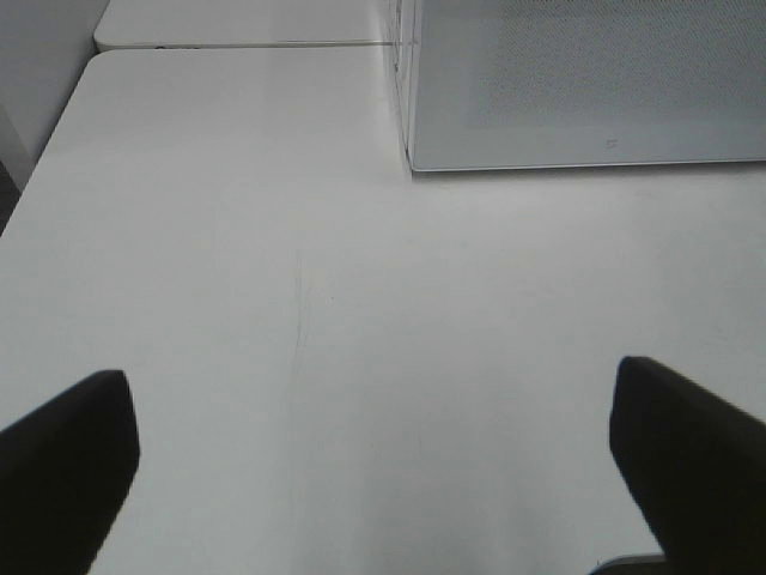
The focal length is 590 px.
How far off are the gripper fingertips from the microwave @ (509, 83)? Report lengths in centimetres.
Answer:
42.1 cm
